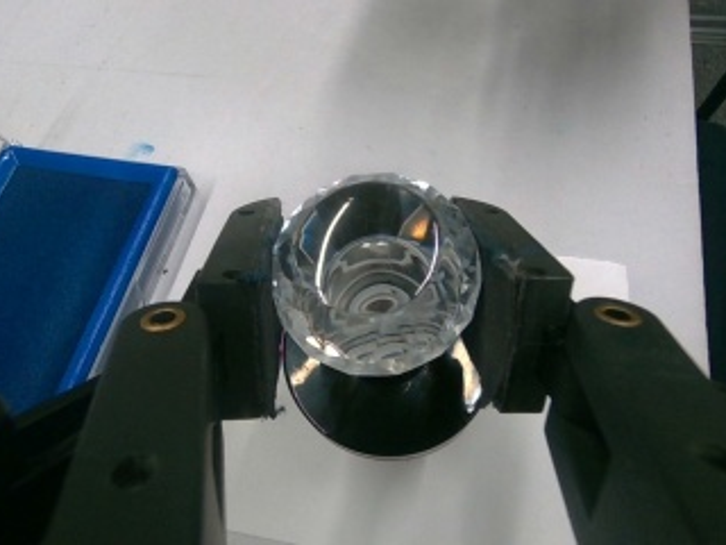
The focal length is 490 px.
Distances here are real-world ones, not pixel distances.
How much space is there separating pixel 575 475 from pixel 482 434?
83mm

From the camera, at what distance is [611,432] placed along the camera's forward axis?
0.064m

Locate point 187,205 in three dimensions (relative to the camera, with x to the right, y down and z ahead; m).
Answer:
(-0.073, -0.028, 0.200)

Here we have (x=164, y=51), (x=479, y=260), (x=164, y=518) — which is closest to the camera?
(x=164, y=518)

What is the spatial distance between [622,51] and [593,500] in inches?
8.37

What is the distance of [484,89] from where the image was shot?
0.215 m

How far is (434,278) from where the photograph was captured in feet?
0.309

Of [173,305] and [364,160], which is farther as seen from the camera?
[364,160]

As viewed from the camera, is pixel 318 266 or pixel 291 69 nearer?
pixel 318 266

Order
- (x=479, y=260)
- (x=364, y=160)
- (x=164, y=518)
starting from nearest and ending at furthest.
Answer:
(x=164, y=518) → (x=479, y=260) → (x=364, y=160)

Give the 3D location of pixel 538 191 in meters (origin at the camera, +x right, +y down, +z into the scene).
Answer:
(0.067, -0.031, 0.191)

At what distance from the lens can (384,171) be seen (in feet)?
0.657

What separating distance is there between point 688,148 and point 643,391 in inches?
6.72

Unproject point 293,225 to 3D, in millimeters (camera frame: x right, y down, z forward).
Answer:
(-14, -9, 99)

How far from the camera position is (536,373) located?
8.9cm

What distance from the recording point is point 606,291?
172 millimetres

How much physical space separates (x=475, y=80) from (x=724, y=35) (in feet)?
3.868

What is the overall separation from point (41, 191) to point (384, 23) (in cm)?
17.2

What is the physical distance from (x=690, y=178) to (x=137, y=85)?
245 millimetres

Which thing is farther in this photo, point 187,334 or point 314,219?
point 314,219

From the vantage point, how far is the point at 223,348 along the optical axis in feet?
0.272

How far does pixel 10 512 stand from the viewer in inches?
2.30

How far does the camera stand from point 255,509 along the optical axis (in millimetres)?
151
